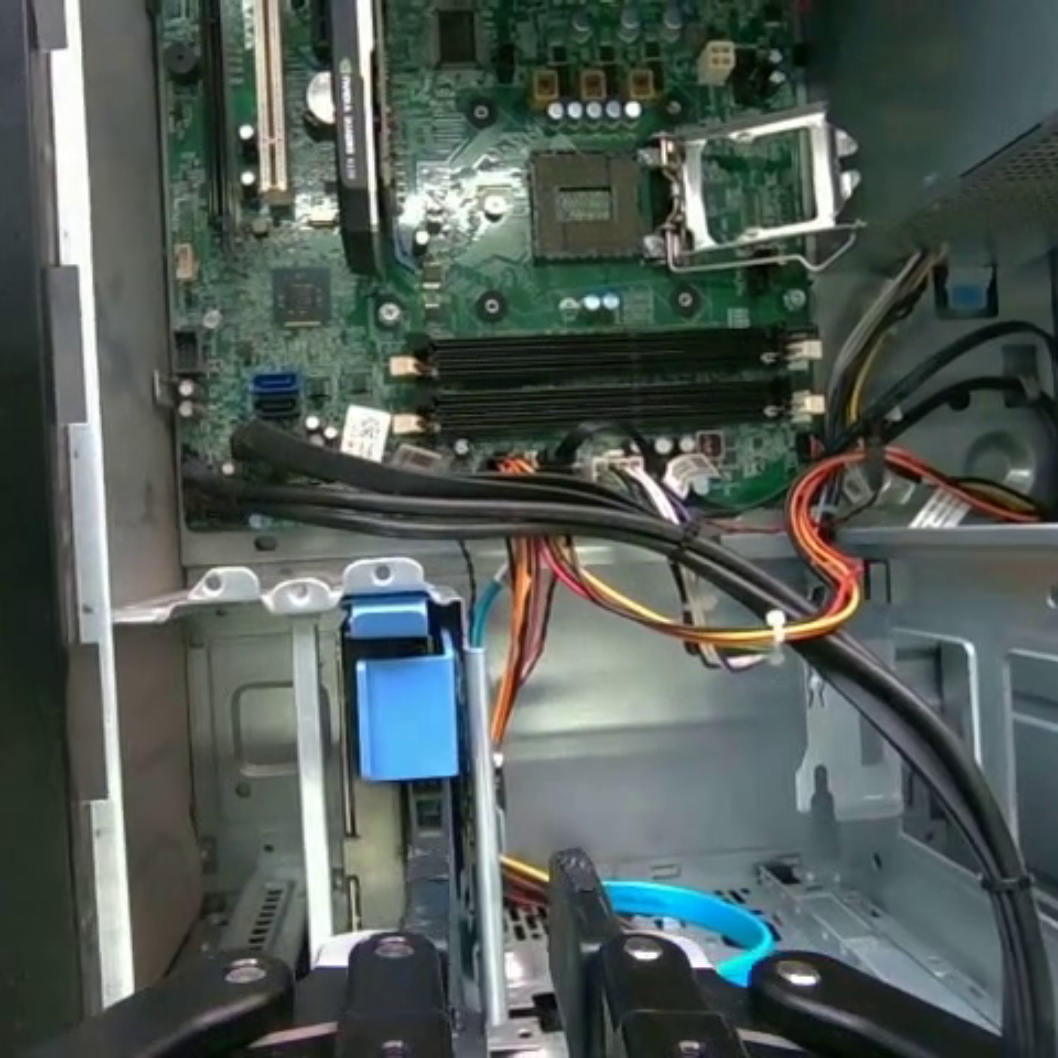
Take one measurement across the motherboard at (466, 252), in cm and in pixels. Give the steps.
Physical size ≈ 22.8 cm
Edges: (170, 252), (776, 252)
Apparent size = 776 − 170 = 606 px
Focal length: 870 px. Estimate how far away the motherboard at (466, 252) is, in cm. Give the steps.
Distance from the camera = focal length × physical size ÷ apparent size = 870 × 22.8 ÷ 606 = 32.7 cm
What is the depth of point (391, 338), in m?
0.328
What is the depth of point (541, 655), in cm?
34.7
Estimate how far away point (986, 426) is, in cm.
35.1
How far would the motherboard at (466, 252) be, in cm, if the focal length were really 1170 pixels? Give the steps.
Distance from the camera = focal length × physical size ÷ apparent size = 1170 × 22.8 ÷ 606 = 44.0 cm
